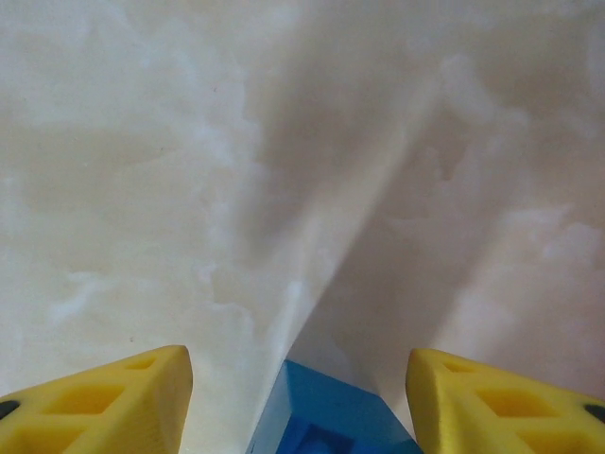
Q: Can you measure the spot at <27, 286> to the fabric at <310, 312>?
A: No fabric in view.
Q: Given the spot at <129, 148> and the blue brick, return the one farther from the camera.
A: The spot at <129, 148>.
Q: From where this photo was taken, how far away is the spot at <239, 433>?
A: 108 mm.
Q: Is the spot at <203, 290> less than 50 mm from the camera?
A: No.
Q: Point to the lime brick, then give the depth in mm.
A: Not found.
